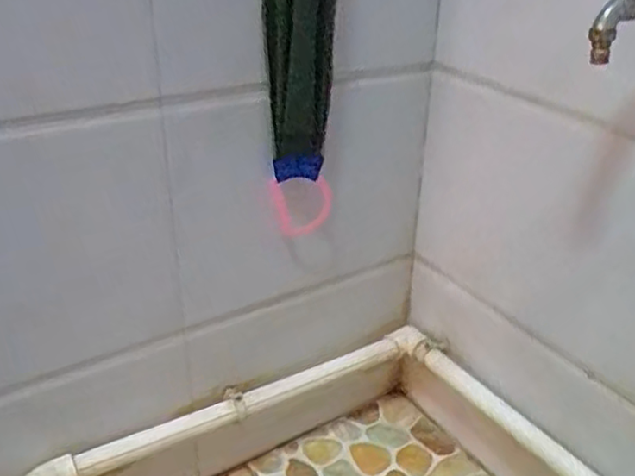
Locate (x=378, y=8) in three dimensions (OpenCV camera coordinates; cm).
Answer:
(7.2, -26.8, 77.9)

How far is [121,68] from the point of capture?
836mm

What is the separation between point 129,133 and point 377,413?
2.258 ft

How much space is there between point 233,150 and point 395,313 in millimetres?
435

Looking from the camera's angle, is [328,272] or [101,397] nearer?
[101,397]

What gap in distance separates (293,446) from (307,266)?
0.339m

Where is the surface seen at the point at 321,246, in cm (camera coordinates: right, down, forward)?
(0.6, 1.2, 94.3)

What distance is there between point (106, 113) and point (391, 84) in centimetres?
35.7

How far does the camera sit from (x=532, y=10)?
0.799 m

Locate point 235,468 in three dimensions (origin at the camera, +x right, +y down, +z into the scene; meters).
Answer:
(-0.128, 0.362, 1.046)

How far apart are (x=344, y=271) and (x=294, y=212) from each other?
0.569 ft

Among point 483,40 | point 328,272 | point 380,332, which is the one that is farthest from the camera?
point 380,332

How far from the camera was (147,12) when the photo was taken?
686mm

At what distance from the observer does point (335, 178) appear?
0.887m

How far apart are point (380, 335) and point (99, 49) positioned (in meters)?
0.595

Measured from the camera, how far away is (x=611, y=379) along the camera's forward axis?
77.7 centimetres

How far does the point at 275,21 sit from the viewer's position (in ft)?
2.290

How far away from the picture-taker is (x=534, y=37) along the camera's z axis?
0.803m

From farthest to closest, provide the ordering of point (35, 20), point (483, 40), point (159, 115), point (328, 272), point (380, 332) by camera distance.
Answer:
point (380, 332), point (328, 272), point (483, 40), point (159, 115), point (35, 20)

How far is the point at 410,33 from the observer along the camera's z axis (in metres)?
0.825

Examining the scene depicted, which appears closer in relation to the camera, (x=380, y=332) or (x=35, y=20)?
(x=35, y=20)

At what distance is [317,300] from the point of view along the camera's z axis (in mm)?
981

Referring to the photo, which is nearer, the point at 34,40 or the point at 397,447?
the point at 34,40
